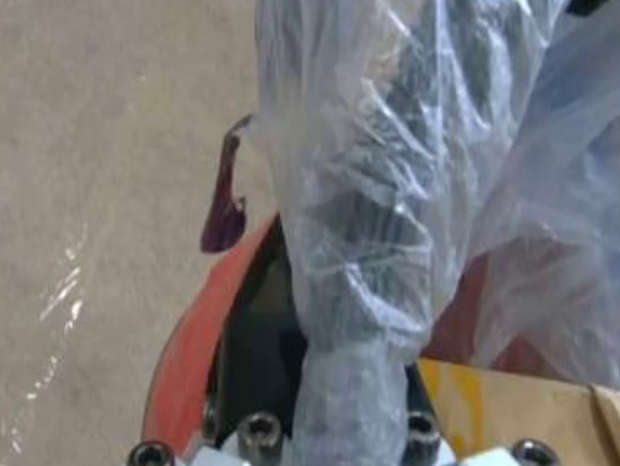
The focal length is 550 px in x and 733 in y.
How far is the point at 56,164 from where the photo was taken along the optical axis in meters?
0.62

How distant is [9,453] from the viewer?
1.438 feet

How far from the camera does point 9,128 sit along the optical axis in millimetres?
617

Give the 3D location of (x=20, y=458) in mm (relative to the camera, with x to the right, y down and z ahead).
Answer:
(-250, 146, 440)

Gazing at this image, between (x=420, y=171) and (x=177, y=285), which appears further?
(x=177, y=285)

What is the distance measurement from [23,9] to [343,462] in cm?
79.5

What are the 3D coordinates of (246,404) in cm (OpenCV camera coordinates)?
(-1.3, 2.6, 10.9)

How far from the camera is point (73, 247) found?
57.3 centimetres

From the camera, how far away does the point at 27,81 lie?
2.186 ft

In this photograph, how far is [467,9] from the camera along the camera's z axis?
0.10m

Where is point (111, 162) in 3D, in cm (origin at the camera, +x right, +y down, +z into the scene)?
(-24.2, -6.5, 65.7)

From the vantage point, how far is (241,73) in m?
0.86

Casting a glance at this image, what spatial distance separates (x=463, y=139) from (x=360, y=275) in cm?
2.4

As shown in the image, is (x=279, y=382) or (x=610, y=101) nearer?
(x=279, y=382)

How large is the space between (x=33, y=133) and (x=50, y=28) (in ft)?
0.52

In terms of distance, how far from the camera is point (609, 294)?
19.9 centimetres

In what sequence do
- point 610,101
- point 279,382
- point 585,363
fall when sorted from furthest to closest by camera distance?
point 585,363
point 610,101
point 279,382

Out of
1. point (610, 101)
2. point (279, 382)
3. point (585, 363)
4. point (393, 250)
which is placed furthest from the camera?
point (585, 363)

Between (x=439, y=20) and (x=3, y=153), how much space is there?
62.3 centimetres

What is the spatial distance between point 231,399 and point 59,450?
42.2cm

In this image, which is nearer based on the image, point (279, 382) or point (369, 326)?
point (369, 326)

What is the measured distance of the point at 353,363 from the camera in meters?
0.09

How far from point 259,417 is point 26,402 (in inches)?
17.77
